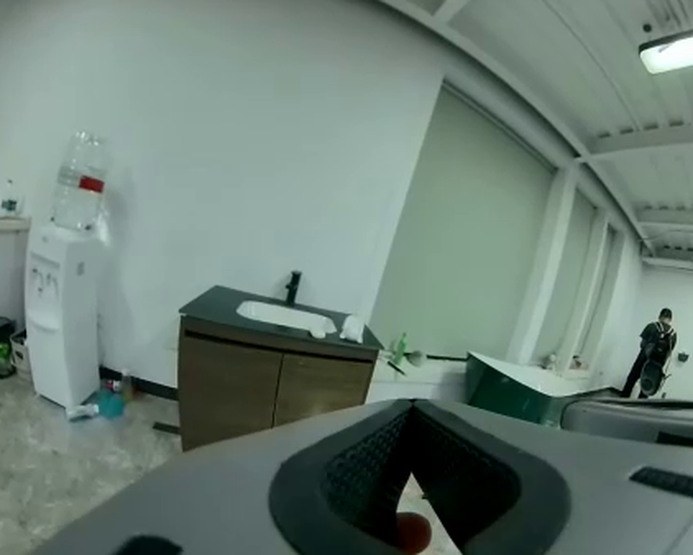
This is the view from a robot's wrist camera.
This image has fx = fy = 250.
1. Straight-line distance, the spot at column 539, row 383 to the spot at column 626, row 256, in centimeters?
~290 centimeters.
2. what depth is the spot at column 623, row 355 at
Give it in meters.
~2.59 meters.
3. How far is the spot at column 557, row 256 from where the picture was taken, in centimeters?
~182 centimeters.
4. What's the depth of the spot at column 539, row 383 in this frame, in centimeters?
~147 centimeters.
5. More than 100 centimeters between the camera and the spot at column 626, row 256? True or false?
True.
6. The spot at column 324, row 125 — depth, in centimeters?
~123 centimeters.
